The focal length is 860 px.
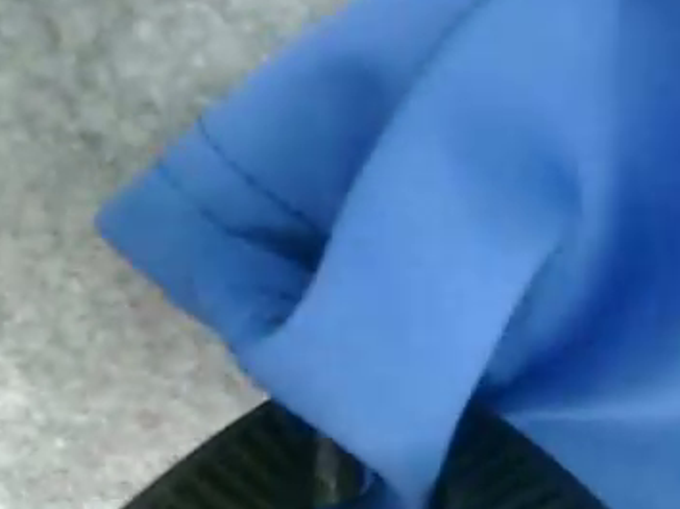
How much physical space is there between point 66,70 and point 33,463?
63mm

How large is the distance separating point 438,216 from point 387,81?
1.6 cm

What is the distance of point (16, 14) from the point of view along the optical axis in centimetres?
10.4

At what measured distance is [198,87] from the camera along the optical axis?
10.5 cm

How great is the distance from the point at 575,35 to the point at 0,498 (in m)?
0.111

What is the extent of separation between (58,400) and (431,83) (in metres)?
0.074

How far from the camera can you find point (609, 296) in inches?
4.24

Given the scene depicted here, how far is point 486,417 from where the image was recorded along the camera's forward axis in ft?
0.380

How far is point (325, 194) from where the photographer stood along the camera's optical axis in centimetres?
10.3

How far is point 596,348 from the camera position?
0.363 ft

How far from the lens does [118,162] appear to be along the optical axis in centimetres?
11.1

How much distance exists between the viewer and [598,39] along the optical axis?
0.094 meters

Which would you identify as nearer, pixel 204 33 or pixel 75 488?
pixel 204 33

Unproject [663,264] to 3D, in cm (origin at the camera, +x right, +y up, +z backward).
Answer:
(4.0, -0.1, -10.5)

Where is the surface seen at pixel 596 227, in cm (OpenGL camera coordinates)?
(3.1, 0.3, -10.3)

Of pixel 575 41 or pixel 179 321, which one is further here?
pixel 179 321

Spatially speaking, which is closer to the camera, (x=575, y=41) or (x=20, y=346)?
(x=575, y=41)

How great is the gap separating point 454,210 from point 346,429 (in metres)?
0.031

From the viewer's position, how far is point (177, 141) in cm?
10.8

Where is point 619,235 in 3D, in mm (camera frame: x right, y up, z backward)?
(34, 2, -104)
